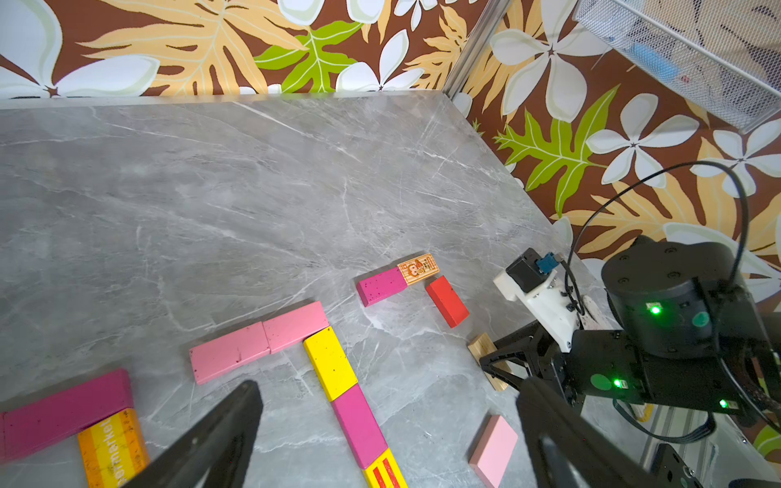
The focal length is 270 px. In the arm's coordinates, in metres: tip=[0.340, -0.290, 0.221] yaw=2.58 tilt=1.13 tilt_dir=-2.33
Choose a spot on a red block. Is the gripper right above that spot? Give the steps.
Red block: pixel (451, 307)
Going straight down, the gripper lands at: (302, 430)
Error right in the image ≈ 0.167 m
Error up in the image ≈ 0.131 m
Image right, in the arm's axes = (cos(yaw), sin(yaw)) = (cos(2.58), sin(2.58)) = (-0.846, 0.533)
Image up, in the arm's axes = (-sin(yaw), cos(yaw)) = (-0.533, -0.846)
Move = error right × image right + error up × image up = 0.167 × (-0.846, 0.533) + 0.131 × (-0.533, -0.846) = (-0.211, -0.022) m
Target = tip + move = (0.340, -0.290) + (-0.211, -0.022) = (0.129, -0.312) m
Length of the move = √((-0.211)² + (-0.022)²) = 0.212 m
Lined up (within 0.02 m)? 0.212 ≥ 0.02, so no
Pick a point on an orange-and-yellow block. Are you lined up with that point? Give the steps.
Orange-and-yellow block: pixel (115, 456)
Going straight down, the gripper lands at: (302, 430)
Error right in the image ≈ -0.128 m
Error up in the image ≈ -0.017 m
Image right, in the arm's axes = (cos(yaw), sin(yaw)) = (cos(2.58), sin(2.58)) = (-0.846, 0.533)
Image up, in the arm's axes = (-sin(yaw), cos(yaw)) = (-0.533, -0.846)
Move = error right × image right + error up × image up = -0.128 × (-0.846, 0.533) + (-0.017) × (-0.533, -0.846) = (0.117, -0.054) m
Target = tip + move = (0.340, -0.290) + (0.117, -0.054) = (0.457, -0.344) m
Length of the move = √(0.117² + (-0.054)²) = 0.129 m
Lined up (within 0.02 m)? 0.129 ≥ 0.02, so no
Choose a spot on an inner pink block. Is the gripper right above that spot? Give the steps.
Inner pink block: pixel (234, 349)
Going straight down, the gripper lands at: (302, 430)
Error right in the image ≈ -0.073 m
Error up in the image ≈ 0.056 m
Image right, in the arm's axes = (cos(yaw), sin(yaw)) = (cos(2.58), sin(2.58)) = (-0.846, 0.533)
Image up, in the arm's axes = (-sin(yaw), cos(yaw)) = (-0.533, -0.846)
Move = error right × image right + error up × image up = -0.073 × (-0.846, 0.533) + 0.056 × (-0.533, -0.846) = (0.032, -0.086) m
Target = tip + move = (0.340, -0.290) + (0.032, -0.086) = (0.372, -0.376) m
Length of the move = √(0.032² + (-0.086)²) = 0.092 m
Lined up (within 0.02 m)? 0.092 ≥ 0.02, so no
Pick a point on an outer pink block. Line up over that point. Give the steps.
Outer pink block: pixel (492, 454)
Going straight down, the gripper lands at: (302, 430)
Error right in the image ≈ 0.200 m
Error up in the image ≈ -0.017 m
Image right, in the arm's axes = (cos(yaw), sin(yaw)) = (cos(2.58), sin(2.58)) = (-0.846, 0.533)
Image up, in the arm's axes = (-sin(yaw), cos(yaw)) = (-0.533, -0.846)
Move = error right × image right + error up × image up = 0.200 × (-0.846, 0.533) + (-0.017) × (-0.533, -0.846) = (-0.160, 0.121) m
Target = tip + move = (0.340, -0.290) + (-0.160, 0.121) = (0.180, -0.169) m
Length of the move = √((-0.160)² + 0.121²) = 0.201 m
Lined up to begin with (within 0.02 m)? 0.201 ≥ 0.02, so no
